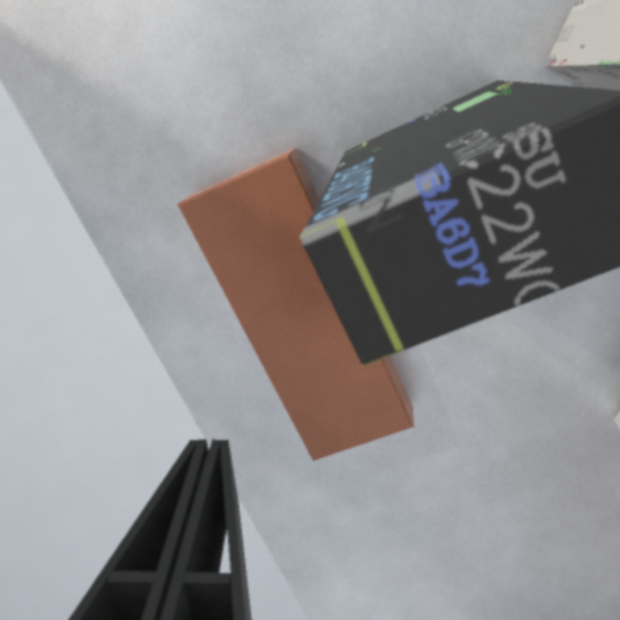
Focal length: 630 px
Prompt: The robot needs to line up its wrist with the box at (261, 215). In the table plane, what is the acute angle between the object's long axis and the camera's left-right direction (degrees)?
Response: around 65 deg

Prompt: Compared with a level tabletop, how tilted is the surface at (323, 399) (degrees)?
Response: around 0 deg

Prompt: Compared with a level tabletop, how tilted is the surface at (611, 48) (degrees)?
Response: around 90 deg

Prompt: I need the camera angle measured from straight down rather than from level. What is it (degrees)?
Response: around 22 deg

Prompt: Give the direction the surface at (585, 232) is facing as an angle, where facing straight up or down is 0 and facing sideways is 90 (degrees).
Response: around 0 deg

